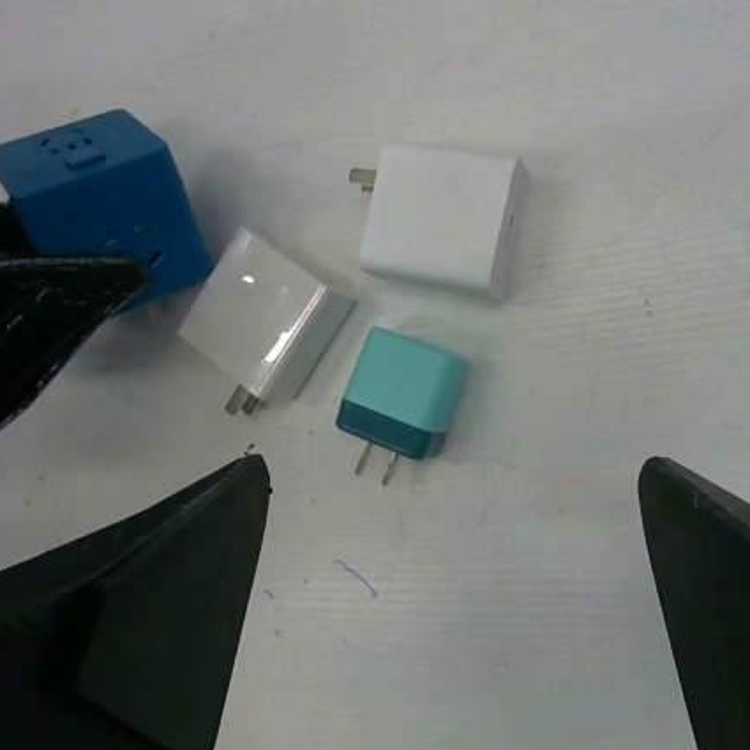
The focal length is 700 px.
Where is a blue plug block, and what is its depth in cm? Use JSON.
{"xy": [94, 186], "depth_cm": 25.9}
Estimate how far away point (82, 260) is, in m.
0.253
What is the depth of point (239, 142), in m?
0.327
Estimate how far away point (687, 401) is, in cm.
26.9
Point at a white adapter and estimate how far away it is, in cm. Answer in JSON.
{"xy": [265, 318], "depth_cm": 28.8}
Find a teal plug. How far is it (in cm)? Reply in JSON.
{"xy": [399, 403], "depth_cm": 27.2}
